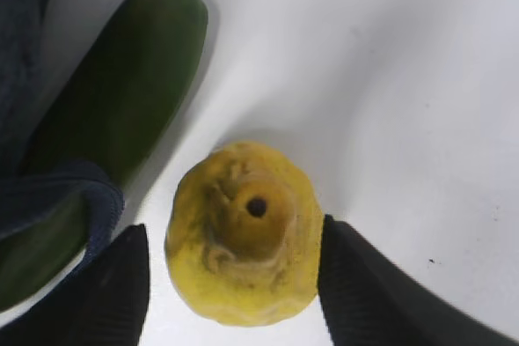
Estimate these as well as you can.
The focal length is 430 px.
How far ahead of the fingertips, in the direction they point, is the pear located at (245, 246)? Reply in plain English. The approach-axis offset between the TCP and the pear located at (245, 246) is 1.8 cm.
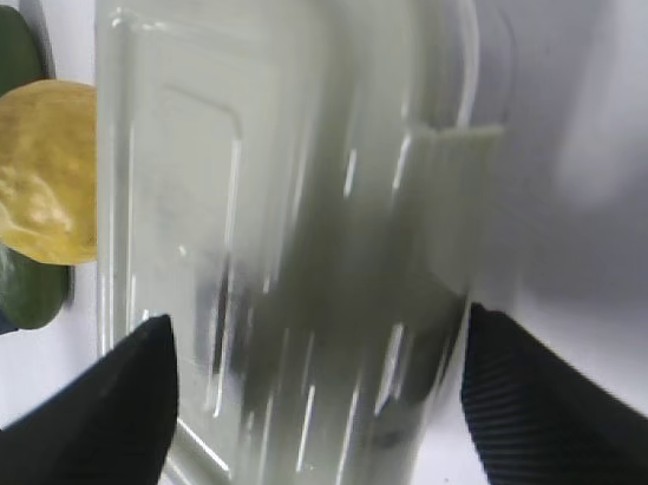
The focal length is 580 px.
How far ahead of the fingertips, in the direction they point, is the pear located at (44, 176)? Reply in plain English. The approach-axis offset between the TCP and the pear located at (44, 176) is 10.5 cm.
